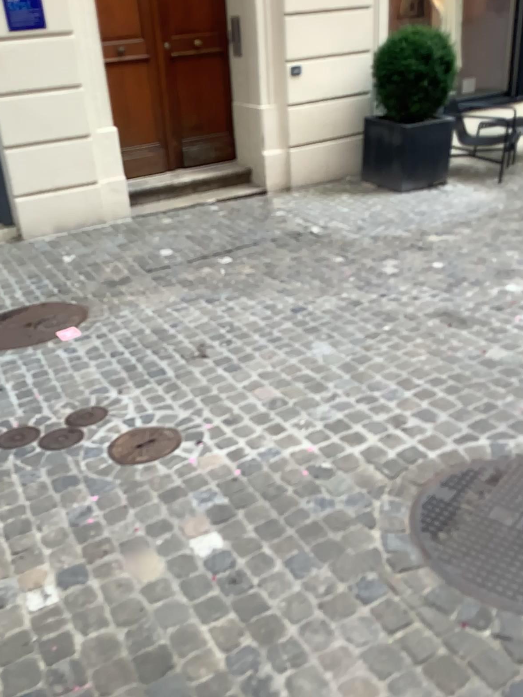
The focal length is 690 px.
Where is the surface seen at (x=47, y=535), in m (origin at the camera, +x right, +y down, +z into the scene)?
(-0.71, 0.62, 2.30)

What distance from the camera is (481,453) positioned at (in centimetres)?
246

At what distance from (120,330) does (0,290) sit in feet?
4.36

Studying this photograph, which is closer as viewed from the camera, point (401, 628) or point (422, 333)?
point (401, 628)

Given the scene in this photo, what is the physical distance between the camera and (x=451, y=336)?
11.1ft

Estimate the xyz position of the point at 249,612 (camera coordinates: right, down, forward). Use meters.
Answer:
(-0.03, 0.72, 1.91)

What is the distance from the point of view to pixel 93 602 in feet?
6.57

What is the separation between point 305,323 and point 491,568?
6.39ft

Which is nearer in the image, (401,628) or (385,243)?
(401,628)

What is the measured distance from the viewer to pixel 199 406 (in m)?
3.01

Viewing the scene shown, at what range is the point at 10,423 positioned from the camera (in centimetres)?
305

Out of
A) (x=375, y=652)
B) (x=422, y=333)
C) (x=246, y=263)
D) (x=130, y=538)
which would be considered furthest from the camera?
(x=246, y=263)

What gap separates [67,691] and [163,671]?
0.79ft

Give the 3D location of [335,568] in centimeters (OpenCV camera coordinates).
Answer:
(22, 64, 202)

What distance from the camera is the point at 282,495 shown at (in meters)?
2.37

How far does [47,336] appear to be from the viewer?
13.0 feet

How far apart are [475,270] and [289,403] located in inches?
74.4

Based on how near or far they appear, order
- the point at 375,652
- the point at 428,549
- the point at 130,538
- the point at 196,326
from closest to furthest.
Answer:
the point at 375,652 < the point at 428,549 < the point at 130,538 < the point at 196,326

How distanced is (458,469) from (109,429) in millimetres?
1415

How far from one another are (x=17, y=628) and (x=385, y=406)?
1.57 metres

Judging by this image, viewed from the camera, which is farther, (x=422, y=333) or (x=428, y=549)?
(x=422, y=333)

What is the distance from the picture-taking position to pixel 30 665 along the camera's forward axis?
1.83 metres

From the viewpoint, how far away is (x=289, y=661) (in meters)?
1.75
